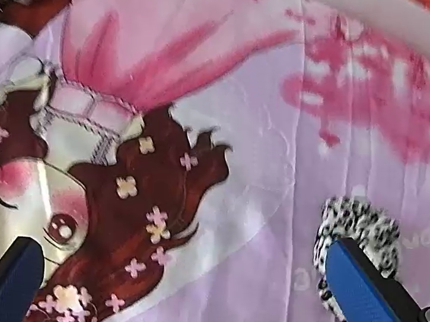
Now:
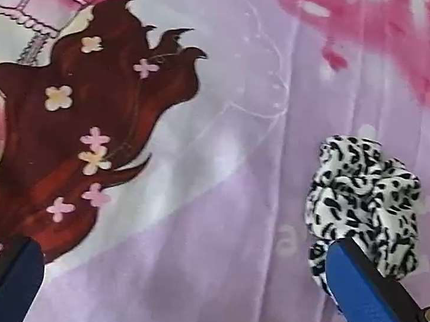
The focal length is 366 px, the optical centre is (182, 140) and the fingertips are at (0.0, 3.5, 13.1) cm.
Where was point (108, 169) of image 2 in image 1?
[168, 237]
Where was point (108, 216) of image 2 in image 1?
[171, 270]
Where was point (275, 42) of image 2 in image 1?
[282, 131]
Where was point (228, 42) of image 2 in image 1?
[247, 136]
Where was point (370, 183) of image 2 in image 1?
[359, 231]
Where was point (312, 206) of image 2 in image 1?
[318, 252]
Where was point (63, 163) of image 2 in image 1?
[135, 234]
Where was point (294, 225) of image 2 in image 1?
[306, 267]
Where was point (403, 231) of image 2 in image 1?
[384, 262]
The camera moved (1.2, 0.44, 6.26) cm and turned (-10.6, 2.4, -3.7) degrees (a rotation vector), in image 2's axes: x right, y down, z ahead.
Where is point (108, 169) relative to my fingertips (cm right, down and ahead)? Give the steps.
Match in image 1: (168, 237)
Lens distortion: small
With the camera's turn undone = (168, 237) rotated by (10.6, -2.4, 3.7) degrees = (149, 166)
Parallax in x = 149 - 108 = 41 px
Pixels from centre = 149 - 182 = -33 px
Depth = (focal length × move right - pixels from centre × move ahead) / parallax = (366 × 1.2 - (-33) × 6.26) / 41 = (439.2 - (-206.58)) / 41 = 645.78 / 41 = 15.8 cm
Right of the camera = (x - centre x) × depth / focal length = (108 - 182) × 15.8 / 366 = -3.2 cm
Down from the camera = (y - centre y) × depth / focal length = (169 - 140) × 15.8 / 366 = 1.3 cm
Offset = (right, down, depth) - fingertips = (-3.2, 1.3, 15.8) - (0.0, 3.5, 13.1) = (-3.2, -2.2, 2.7) cm
Would the fingertips close on that exact spot? no
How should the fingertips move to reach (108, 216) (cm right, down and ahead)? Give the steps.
Match in image 1: (171, 270)
Lens distortion: small
With the camera's turn undone = (171, 270) rotated by (10.6, -2.4, 3.7) degrees = (151, 197)
Parallax in x = 151 - 108 = 43 px
Pixels from centre = 151 - 182 = -31 px
Depth = (focal length × move right - pixels from centre × move ahead) / parallax = (366 × 1.2 - (-31) × 6.26) / 43 = (439.2 - (-194.06)) / 43 = 633.26 / 43 = 14.7 cm
Right of the camera = (x - centre x) × depth / focal length = (108 - 182) × 14.7 / 366 = -3.0 cm
Down from the camera = (y - centre y) × depth / focal length = (216 - 140) × 14.7 / 366 = 3.1 cm
Offset = (right, down, depth) - fingertips = (-3.0, 3.1, 14.7) - (0.0, 3.5, 13.1) = (-3.0, -0.4, 1.6) cm
Would the fingertips close on that exact spot? no
